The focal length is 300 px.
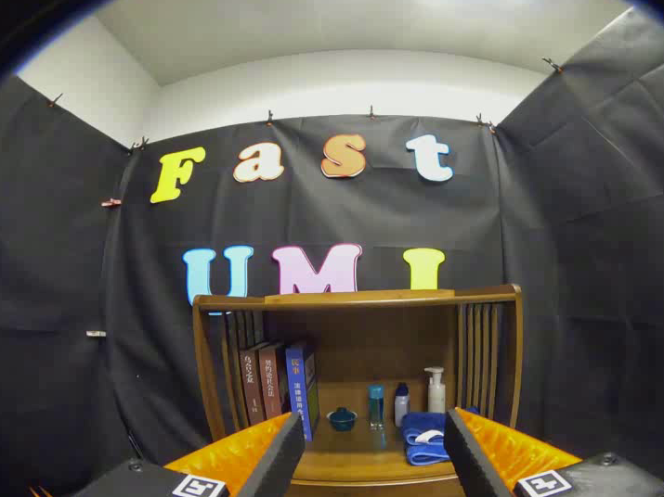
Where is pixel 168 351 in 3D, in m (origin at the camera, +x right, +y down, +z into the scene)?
(-0.726, 0.473, 1.110)

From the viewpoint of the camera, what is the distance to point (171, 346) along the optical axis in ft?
3.642

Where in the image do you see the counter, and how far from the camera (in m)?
(353, 464), 0.460 m

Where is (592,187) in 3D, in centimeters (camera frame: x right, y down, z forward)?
(84.2, -28.0, 71.9)

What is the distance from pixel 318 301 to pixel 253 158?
111.6 cm

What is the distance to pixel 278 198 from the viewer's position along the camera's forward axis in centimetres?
126.4

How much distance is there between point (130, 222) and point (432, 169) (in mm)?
1466

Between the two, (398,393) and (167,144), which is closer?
(398,393)

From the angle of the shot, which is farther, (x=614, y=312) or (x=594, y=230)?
(x=594, y=230)

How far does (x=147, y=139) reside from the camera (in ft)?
4.897

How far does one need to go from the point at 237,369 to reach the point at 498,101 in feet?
6.606

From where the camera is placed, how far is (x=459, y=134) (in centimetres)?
135.4

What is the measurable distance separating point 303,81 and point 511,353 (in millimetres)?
1874

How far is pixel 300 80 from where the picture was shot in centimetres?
159.1

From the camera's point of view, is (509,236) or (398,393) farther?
(509,236)

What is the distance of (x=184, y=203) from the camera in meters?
1.296

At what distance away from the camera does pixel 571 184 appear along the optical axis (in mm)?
834

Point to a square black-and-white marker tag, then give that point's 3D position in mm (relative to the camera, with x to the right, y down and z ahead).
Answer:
(198,487), at (-43, 74, 53)

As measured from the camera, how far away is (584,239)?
76.5cm
